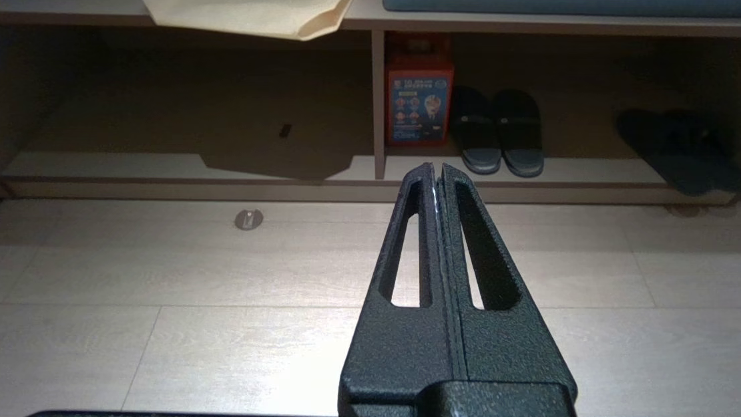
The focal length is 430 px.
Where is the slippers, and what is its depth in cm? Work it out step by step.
Position in the image: (682, 151)
Edge pixels: (646, 110), (733, 193)
Size in the image = √((733 − 646)² + (193 − 110)²) = 120 px
Actual size ≈ 26.2 cm
Depth = focal length × actual size / size in the image = 430 × 26.2 / 120 = 93.9 cm
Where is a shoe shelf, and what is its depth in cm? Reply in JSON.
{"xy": [378, 111], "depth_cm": 78.2}
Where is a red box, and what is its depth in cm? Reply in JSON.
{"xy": [419, 95], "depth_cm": 88.7}
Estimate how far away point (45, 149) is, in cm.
94.7
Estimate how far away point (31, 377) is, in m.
0.712
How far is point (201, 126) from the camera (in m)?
1.002
